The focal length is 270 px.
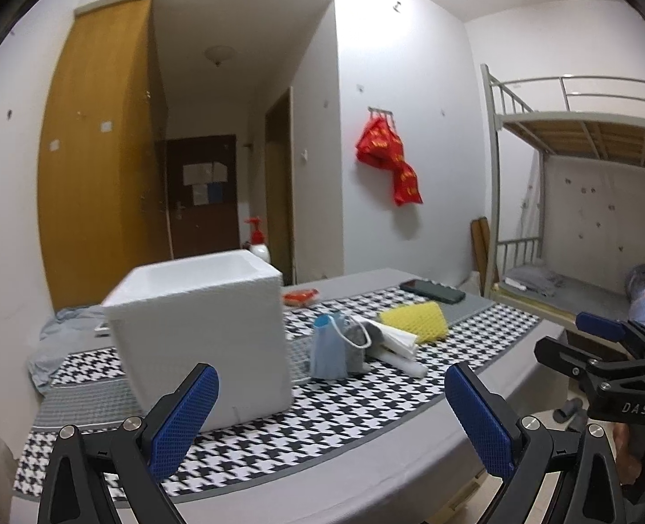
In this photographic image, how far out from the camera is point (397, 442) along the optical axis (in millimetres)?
224

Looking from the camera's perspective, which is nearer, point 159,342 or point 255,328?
point 159,342

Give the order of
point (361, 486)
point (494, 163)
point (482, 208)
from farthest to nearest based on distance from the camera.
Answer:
point (482, 208) > point (494, 163) > point (361, 486)

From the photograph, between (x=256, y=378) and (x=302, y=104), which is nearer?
(x=256, y=378)

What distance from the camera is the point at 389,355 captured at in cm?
36.7

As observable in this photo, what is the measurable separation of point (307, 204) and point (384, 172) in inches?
26.16

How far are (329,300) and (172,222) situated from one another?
11.886ft

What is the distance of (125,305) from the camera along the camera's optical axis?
189mm

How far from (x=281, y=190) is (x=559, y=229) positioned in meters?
2.786

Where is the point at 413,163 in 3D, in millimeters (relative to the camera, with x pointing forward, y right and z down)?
(1800, 641, -717)

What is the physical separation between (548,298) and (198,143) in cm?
426.8

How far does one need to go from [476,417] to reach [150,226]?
8.321 ft

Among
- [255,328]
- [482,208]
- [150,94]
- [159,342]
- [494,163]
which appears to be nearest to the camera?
[159,342]

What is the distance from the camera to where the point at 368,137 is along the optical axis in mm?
1517

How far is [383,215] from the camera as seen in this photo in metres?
1.759

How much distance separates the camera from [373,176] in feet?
5.489

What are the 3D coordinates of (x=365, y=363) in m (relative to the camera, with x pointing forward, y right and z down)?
(0.352, 0.059, 0.138)

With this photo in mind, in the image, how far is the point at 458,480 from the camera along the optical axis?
0.703 feet

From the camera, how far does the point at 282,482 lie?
0.597ft

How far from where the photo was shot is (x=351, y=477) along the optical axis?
0.615ft

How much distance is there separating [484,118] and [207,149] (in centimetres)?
351.9

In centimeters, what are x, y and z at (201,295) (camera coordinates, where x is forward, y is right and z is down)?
(22.8, -10.8, 2.8)

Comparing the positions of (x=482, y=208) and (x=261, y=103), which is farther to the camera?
(x=261, y=103)
